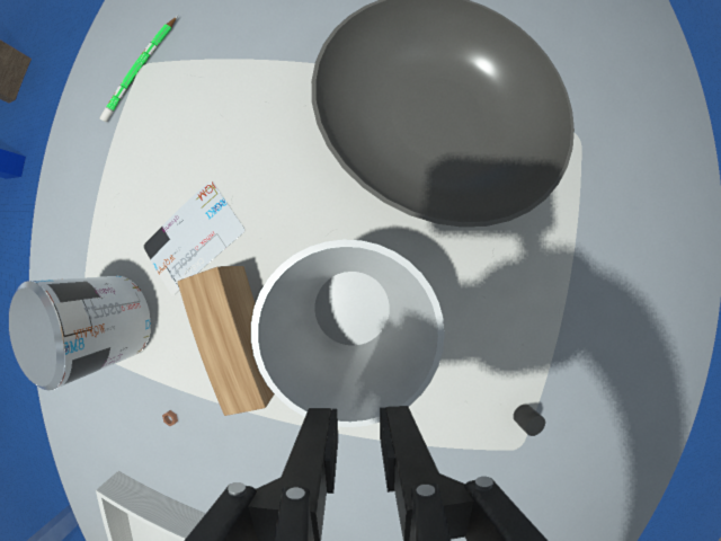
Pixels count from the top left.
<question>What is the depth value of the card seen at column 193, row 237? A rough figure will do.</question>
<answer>Approx. 9 in</answer>
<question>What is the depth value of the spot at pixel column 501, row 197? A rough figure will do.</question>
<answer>Approx. 8 in</answer>
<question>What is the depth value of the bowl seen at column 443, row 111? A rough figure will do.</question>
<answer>Approx. 9 in</answer>
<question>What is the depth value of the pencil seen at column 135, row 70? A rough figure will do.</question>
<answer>Approx. 9 in</answer>
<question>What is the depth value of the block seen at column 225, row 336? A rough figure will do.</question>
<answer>Approx. 8 in</answer>
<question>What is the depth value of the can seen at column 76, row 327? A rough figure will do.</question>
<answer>Approx. 6 in</answer>
